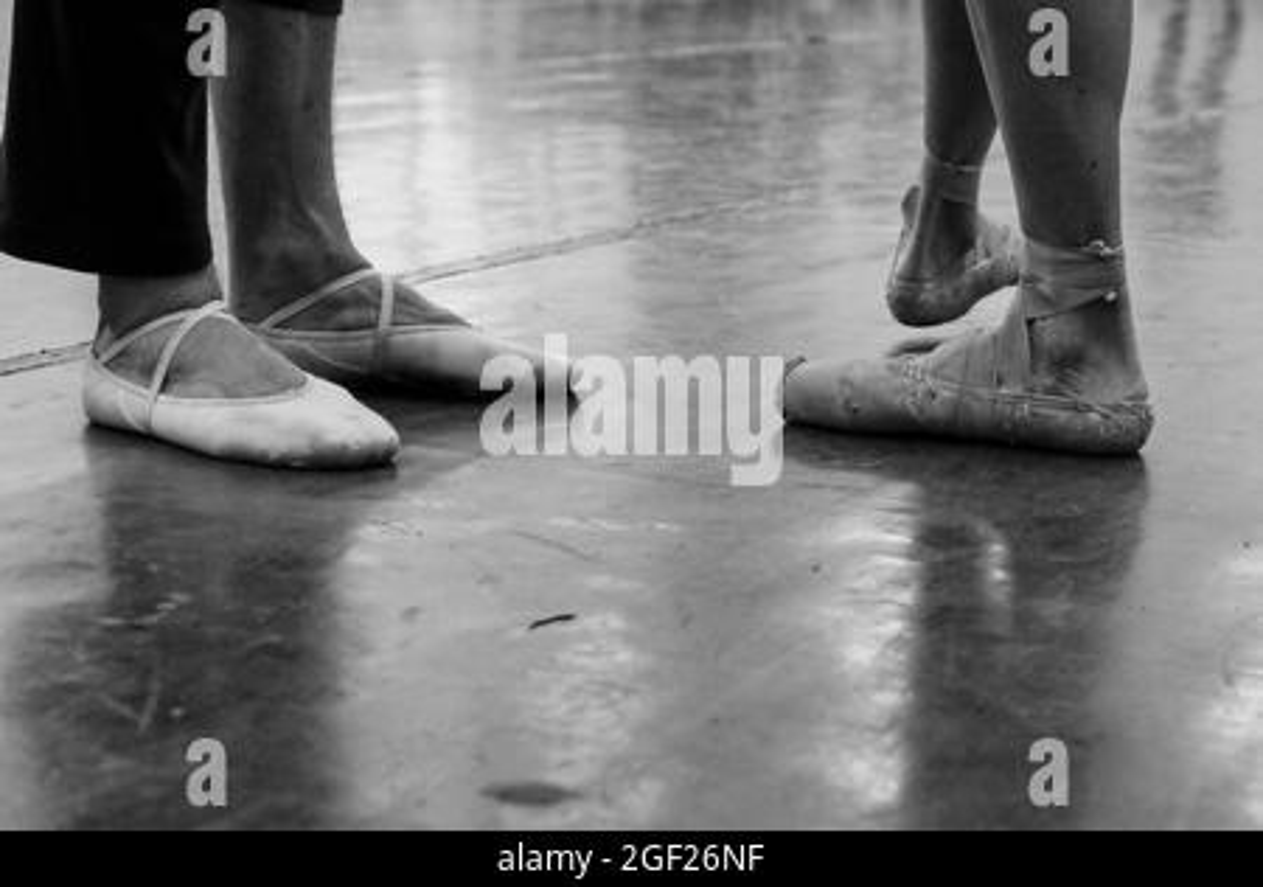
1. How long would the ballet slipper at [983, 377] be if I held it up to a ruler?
0.23 m.
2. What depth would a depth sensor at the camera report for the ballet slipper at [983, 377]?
2.00 m.
